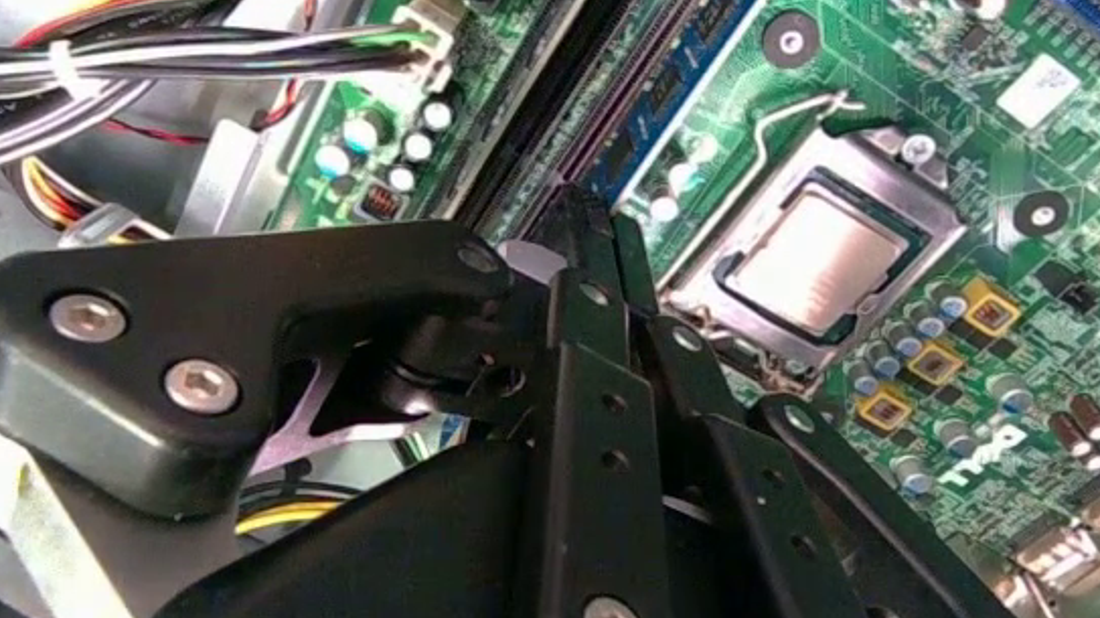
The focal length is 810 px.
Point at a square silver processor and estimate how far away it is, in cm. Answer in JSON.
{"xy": [825, 258], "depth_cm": 19.0}
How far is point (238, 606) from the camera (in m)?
0.060
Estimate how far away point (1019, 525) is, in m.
0.239
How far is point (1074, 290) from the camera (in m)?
0.187
